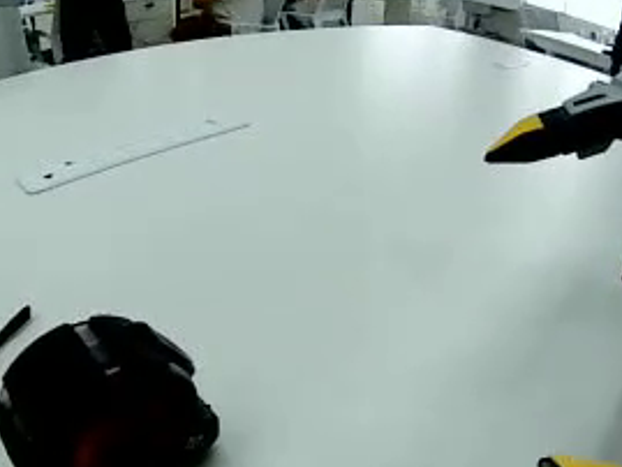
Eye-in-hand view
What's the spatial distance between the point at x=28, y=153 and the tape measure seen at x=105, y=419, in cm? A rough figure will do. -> 50 centimeters
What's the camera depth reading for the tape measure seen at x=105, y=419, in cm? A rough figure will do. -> 16 centimeters
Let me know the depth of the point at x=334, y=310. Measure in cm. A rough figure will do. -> 33 centimeters
